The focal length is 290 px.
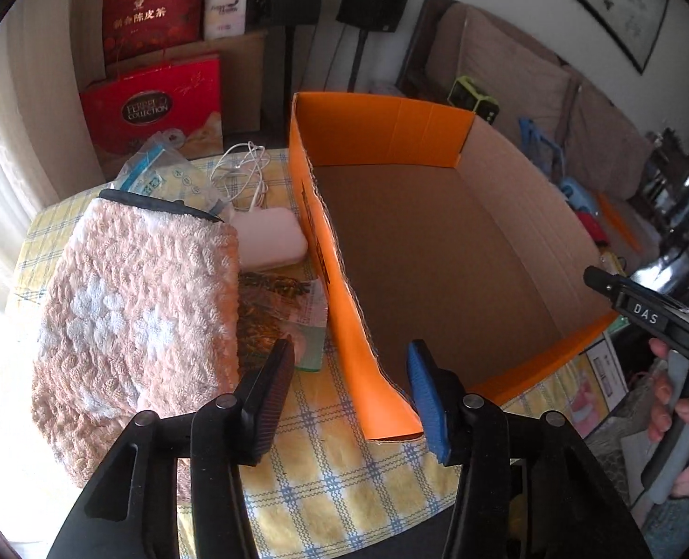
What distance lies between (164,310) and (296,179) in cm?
16.6

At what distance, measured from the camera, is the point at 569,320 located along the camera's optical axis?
23.5 centimetres

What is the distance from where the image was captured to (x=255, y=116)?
61.6 cm

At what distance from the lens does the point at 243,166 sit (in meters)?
0.30

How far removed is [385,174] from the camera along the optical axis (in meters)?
0.33

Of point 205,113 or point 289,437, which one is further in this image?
point 205,113

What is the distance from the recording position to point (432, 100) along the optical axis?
66.3 centimetres

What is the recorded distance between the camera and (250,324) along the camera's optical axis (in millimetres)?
175

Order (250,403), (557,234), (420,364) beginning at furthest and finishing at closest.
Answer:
(557,234), (420,364), (250,403)

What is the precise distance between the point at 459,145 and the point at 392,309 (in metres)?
0.26

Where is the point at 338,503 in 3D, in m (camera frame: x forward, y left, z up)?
(0.145, 0.005, -0.145)

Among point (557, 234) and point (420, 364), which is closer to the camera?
point (420, 364)

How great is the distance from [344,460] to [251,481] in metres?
0.06

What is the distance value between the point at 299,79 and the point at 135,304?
0.99 m

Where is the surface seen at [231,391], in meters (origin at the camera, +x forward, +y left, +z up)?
(0.133, 0.059, -0.058)

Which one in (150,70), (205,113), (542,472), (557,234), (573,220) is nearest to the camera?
(542,472)

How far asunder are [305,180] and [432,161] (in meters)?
0.24

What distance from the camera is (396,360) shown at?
0.679ft

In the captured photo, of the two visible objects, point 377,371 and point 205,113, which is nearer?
point 377,371

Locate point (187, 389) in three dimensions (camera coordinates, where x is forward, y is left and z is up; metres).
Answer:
(0.121, 0.078, -0.055)

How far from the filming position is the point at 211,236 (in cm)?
13.5

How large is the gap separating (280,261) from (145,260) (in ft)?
0.35

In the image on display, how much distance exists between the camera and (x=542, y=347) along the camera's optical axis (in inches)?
9.26
